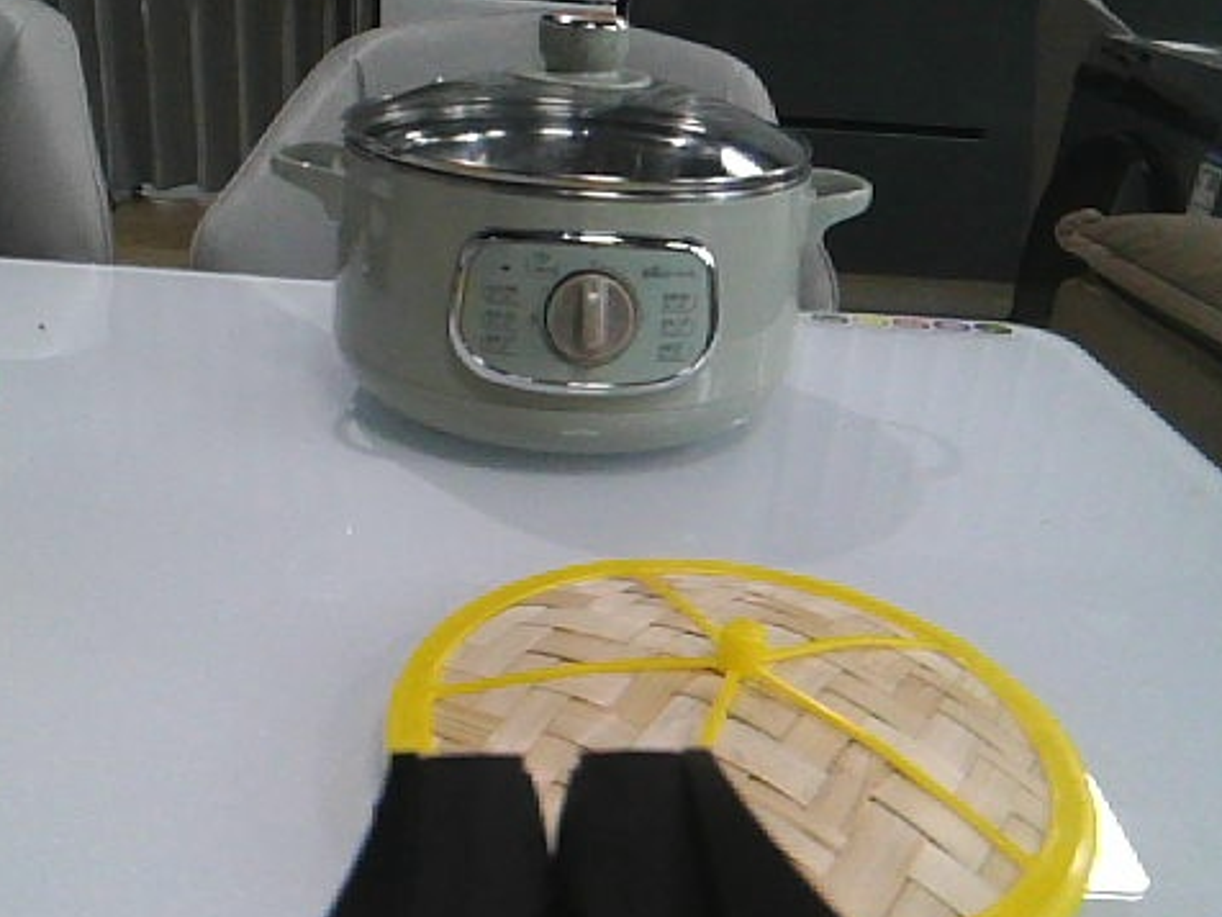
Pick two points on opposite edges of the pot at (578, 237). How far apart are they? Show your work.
Actual size ≈ 25.8 cm
Opposite edges: (347, 111), (771, 388)
Apparent size = √((771 - 347)² + (388 - 111)²) = 506 px
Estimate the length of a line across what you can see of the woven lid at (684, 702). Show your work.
Actual size ≈ 21.7 cm
Opposite edges: (467, 607), (1085, 878)
Apparent size = √((1085 - 467)² + (878 - 607)²) = 675 px
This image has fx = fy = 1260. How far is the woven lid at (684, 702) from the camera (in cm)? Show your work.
Depth = focal length · actual size / apparent size = 1260 · 21.7 / 675 = 40.5 cm
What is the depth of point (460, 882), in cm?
9.3
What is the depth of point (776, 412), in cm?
71.9
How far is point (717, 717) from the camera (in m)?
0.38
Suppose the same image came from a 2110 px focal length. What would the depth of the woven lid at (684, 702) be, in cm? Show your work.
Depth = focal length · actual size / apparent size = 2110 · 21.7 / 675 = 67.8 cm
